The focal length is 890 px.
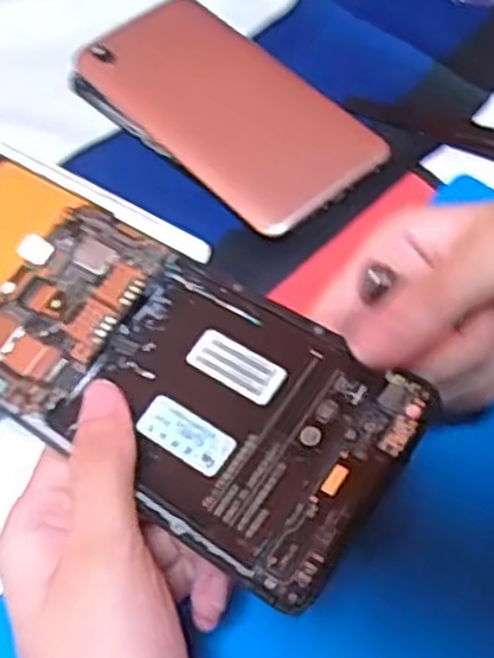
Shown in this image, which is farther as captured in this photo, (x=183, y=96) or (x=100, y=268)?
(x=183, y=96)

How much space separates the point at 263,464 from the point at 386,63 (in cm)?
25.7

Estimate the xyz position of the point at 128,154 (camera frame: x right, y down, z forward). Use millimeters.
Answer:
(-55, -80, 414)

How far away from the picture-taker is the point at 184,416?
0.267m

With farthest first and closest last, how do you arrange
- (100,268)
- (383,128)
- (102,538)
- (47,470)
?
(383,128) > (100,268) > (47,470) > (102,538)

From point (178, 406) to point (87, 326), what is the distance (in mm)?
42

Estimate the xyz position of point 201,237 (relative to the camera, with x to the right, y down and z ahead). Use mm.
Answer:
(-19, -38, 377)

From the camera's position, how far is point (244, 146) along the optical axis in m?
0.404

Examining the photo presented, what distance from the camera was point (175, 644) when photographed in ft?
0.759

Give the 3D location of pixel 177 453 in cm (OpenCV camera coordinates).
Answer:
(-2.0, 3.6, 26.1)

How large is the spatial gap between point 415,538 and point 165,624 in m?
0.101

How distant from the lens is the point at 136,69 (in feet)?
1.418

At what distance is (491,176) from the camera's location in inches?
15.71

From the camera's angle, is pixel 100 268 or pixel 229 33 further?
pixel 229 33

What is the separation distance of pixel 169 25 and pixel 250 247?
14.4 cm

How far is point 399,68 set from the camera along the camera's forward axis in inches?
17.00

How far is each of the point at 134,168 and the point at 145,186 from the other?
0.014 m

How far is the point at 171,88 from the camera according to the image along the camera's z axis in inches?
16.76

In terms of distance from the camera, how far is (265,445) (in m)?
0.255

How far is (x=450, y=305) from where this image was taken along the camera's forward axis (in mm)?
251

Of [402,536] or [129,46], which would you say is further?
[129,46]

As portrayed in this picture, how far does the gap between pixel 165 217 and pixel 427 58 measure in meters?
0.155

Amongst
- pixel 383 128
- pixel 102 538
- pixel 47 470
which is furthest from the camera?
pixel 383 128
